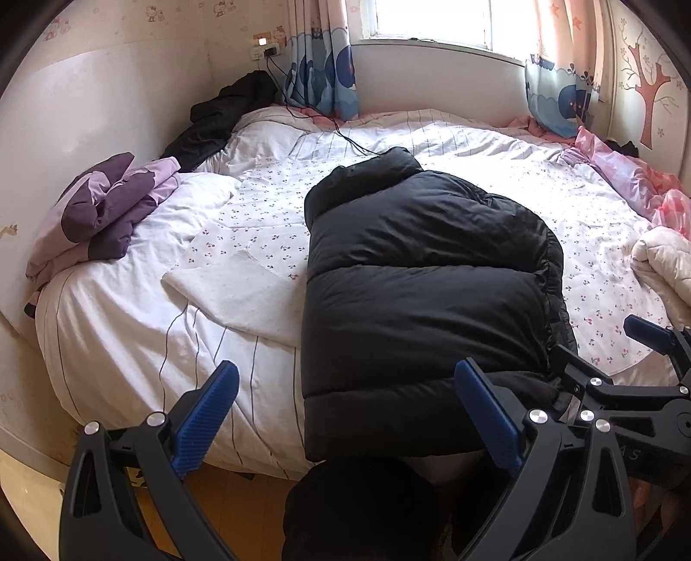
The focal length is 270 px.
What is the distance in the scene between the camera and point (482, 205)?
0.850 ft

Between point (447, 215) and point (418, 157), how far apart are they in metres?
0.631

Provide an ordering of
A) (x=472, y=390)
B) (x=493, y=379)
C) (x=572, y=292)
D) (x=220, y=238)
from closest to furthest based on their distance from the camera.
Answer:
(x=472, y=390) → (x=493, y=379) → (x=572, y=292) → (x=220, y=238)

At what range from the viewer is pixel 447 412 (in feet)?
0.493

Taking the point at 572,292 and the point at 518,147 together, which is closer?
the point at 572,292

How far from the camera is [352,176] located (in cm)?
32.9

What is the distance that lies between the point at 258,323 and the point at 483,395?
1.045ft

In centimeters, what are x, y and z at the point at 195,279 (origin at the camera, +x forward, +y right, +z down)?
(39.0, -24.8, -2.2)

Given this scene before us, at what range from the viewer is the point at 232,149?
76.4cm

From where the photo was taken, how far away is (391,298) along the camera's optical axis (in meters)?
0.204

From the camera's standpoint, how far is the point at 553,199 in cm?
55.9

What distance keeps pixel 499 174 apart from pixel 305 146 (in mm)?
645

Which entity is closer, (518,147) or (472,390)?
(472,390)

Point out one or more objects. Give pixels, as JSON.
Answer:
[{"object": "folded purple-and-lilac padded jacket", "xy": [108, 212]}, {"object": "thin black cable", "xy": [337, 130]}, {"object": "dark crumpled garment", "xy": [225, 116]}]

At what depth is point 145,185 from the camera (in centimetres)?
38.2

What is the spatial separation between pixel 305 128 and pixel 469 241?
0.936 meters

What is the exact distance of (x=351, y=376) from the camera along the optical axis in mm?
180

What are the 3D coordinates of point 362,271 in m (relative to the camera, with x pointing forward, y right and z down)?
(0.230, 0.013, -0.018)
